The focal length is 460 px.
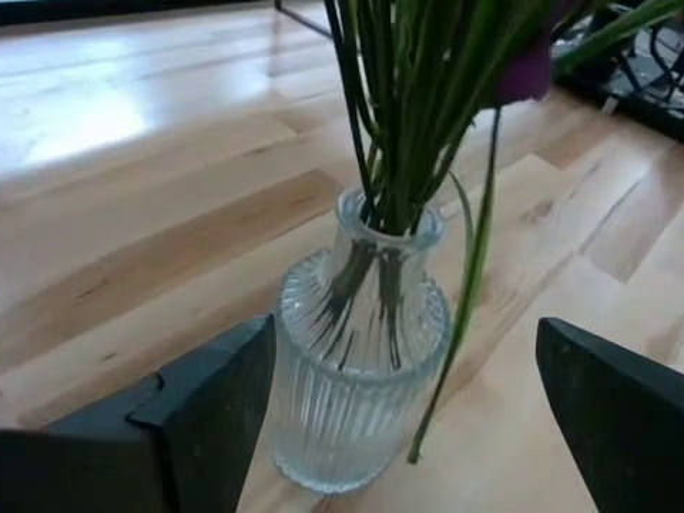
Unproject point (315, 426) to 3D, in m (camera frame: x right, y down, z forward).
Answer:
(-0.009, 0.058, 0.157)

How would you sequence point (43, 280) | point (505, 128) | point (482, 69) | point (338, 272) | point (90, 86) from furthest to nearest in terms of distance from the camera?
point (505, 128)
point (90, 86)
point (43, 280)
point (338, 272)
point (482, 69)

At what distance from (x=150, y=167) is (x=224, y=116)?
90 mm

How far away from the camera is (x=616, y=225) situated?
363 mm

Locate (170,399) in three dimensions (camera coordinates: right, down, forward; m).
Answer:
(-0.025, 0.021, 0.069)

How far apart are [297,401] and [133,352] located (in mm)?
107

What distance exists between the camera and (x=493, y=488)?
7.84 inches

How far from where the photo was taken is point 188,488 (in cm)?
6.7

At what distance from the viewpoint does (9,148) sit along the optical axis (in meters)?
0.316

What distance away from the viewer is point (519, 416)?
22.6 cm

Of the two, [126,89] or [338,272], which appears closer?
[338,272]

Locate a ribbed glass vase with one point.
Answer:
(361, 378)

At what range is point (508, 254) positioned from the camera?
1.038 feet

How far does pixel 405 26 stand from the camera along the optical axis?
0.080m

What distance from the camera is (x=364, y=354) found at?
13.7 centimetres

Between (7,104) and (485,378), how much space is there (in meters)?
0.384

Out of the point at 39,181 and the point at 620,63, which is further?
the point at 620,63
